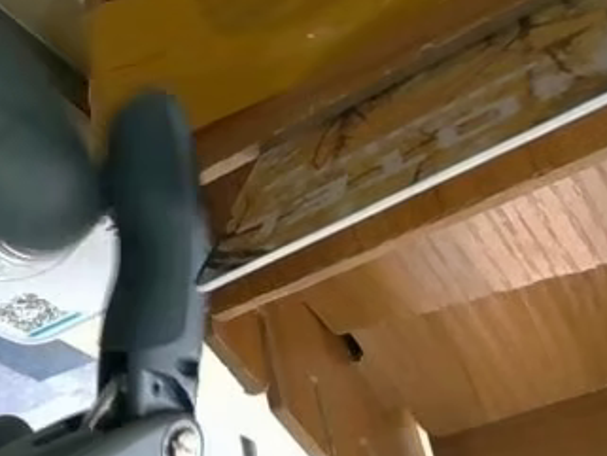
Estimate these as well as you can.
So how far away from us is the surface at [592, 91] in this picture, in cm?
around 8.5 cm
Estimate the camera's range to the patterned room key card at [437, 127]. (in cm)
around 10.4 cm
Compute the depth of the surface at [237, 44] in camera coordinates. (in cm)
around 14.8 cm
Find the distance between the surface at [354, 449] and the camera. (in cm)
around 20.5 cm
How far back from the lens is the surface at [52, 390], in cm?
around 205.7 cm
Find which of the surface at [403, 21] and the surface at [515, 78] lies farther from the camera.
the surface at [403, 21]
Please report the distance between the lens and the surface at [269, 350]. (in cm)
around 18.2 cm
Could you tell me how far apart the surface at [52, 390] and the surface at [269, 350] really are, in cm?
around 202.6 cm
